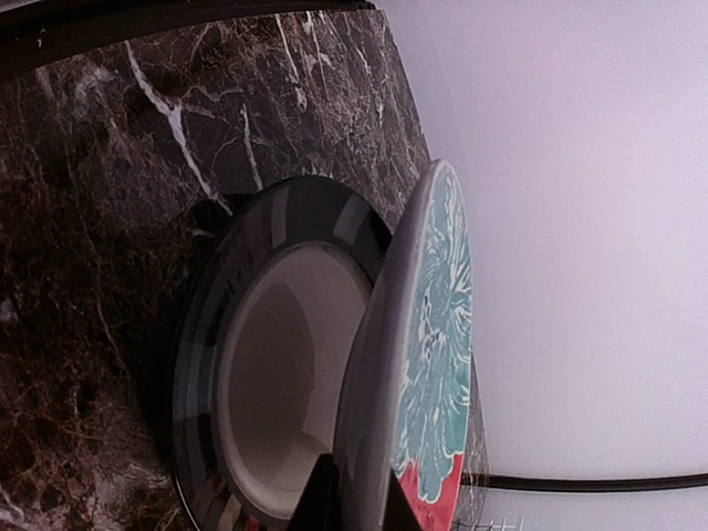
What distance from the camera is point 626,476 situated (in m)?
0.736

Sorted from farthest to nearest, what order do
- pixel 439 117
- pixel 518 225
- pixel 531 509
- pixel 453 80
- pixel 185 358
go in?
pixel 531 509 → pixel 518 225 → pixel 439 117 → pixel 453 80 → pixel 185 358

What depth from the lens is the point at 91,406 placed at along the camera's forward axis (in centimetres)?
10.5

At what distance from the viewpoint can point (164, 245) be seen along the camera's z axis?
0.455 ft

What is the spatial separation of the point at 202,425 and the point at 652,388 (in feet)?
2.639

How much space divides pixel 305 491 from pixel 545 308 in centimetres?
58.6

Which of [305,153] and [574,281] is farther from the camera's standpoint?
[574,281]

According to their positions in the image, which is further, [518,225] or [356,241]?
[518,225]

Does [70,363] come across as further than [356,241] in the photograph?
No

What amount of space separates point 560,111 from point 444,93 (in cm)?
14.8

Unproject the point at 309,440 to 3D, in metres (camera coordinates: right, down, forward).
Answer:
(-0.020, 0.100, 0.202)

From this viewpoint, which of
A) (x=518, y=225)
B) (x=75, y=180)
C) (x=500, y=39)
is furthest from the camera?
(x=518, y=225)

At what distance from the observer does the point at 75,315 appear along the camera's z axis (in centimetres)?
10.4

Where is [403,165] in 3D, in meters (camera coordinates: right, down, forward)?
(0.059, -0.102, 0.371)

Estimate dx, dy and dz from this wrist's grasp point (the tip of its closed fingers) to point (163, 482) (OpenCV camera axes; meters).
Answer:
(-0.076, 0.033, 0.032)

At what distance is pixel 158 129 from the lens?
0.136 m

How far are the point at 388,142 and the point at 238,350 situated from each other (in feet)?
0.828

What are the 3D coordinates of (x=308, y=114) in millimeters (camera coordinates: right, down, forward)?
(-23, -98, 230)

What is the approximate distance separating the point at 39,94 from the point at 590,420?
37.36 inches

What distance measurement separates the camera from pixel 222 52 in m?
0.166

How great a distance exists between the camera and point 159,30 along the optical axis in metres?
0.132

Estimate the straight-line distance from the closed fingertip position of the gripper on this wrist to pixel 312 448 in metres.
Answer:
0.123

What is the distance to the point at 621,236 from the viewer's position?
43.5 centimetres

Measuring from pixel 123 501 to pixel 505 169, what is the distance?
505mm

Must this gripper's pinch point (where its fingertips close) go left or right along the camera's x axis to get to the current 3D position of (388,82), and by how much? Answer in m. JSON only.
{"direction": "right", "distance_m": 0.043}

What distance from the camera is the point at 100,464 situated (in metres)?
0.103

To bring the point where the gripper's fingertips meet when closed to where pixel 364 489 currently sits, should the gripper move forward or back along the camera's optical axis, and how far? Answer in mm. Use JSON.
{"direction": "back", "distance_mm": 26}
